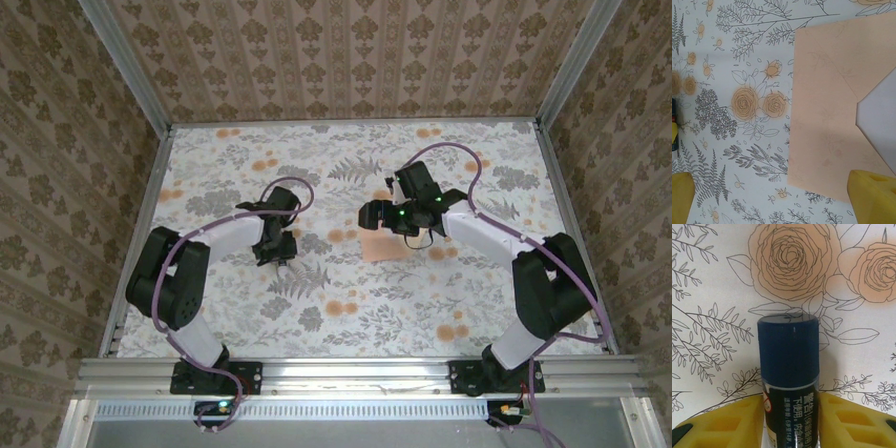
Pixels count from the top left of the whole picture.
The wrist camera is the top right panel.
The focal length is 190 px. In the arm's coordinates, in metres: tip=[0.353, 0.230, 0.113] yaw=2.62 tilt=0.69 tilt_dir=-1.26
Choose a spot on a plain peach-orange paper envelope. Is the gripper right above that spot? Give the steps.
Plain peach-orange paper envelope: pixel (829, 90)
Spot straight below the gripper: (823, 147)
Error right in the image: about 0.007 m
Error up in the image: about 0.052 m
Image right, in the arm's axes = (cos(yaw), sin(yaw)) = (cos(2.62), sin(2.62)) = (-0.867, 0.498)
Image up, in the arm's axes = (-sin(yaw), cos(yaw)) = (-0.498, -0.867)
Move = error right * image right + error up * image up = 0.007 * (-0.867, 0.498) + 0.052 * (-0.498, -0.867) = (-0.032, -0.042) m
New position = tip + move = (0.353, 0.230) + (-0.032, -0.042) = (0.321, 0.188) m
Length of the move = sqrt((-0.032)^2 + (-0.042)^2) = 0.053 m
Lined up (within 0.02 m)? 0.053 >= 0.02, so no
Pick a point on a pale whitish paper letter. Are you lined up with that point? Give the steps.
Pale whitish paper letter: pixel (886, 114)
Spot straight below the gripper: (823, 147)
Error right in the image: about 0.052 m
Error up in the image: about 0.030 m
Image right, in the arm's axes = (cos(yaw), sin(yaw)) = (cos(2.62), sin(2.62)) = (-0.867, 0.498)
Image up, in the arm's axes = (-sin(yaw), cos(yaw)) = (-0.498, -0.867)
Move = error right * image right + error up * image up = 0.052 * (-0.867, 0.498) + 0.030 * (-0.498, -0.867) = (-0.060, 0.000) m
New position = tip + move = (0.353, 0.230) + (-0.060, 0.000) = (0.293, 0.230) m
Length of the move = sqrt((-0.060)^2 + 0.000^2) = 0.060 m
Lined up (within 0.02 m)? 0.060 >= 0.02, so no
